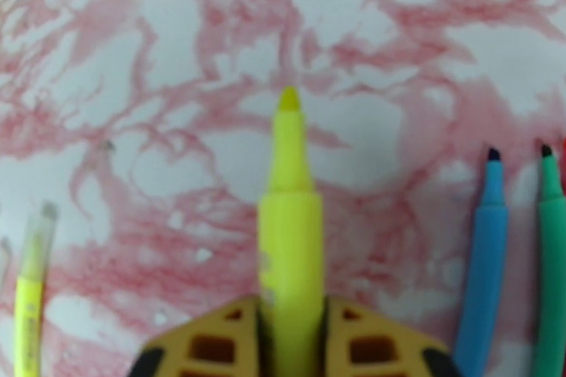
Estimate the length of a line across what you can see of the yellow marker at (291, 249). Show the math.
True size ≈ 1.5 cm
Edges: (259, 251), (322, 249)
Apparent size = sqrt((322 - 259)^2 + (251 - 249)^2) = 63 px
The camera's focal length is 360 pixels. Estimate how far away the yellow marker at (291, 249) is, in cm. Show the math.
Distance = focal length * true size / apparent size = 360 * 1.5 / 63 = 8.6 cm
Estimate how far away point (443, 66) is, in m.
0.158
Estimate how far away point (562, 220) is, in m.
0.117
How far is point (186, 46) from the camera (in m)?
0.176
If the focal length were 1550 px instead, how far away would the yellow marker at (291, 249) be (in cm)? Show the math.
Distance = focal length * true size / apparent size = 1550 * 1.5 / 63 = 36.9 cm
